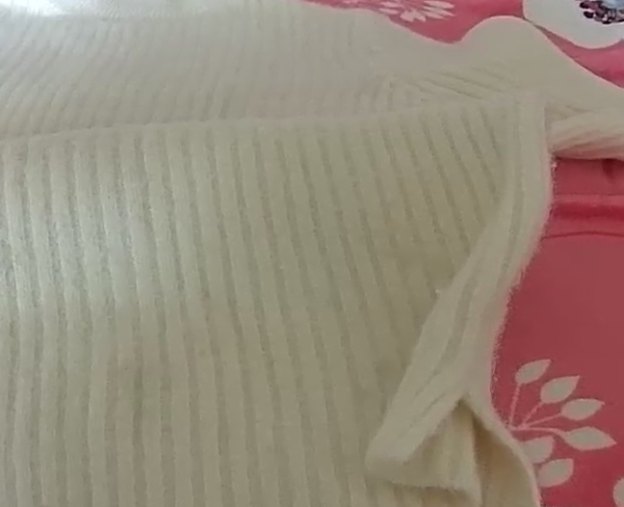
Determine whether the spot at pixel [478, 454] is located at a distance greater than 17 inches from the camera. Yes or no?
No.
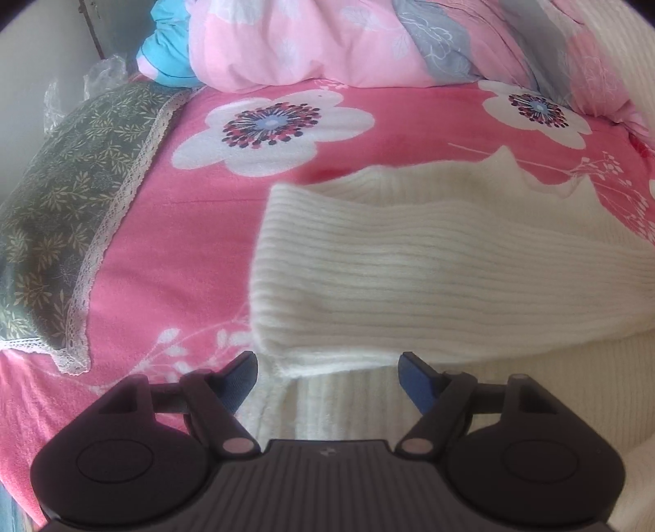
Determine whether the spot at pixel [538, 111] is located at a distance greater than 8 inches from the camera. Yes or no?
Yes.
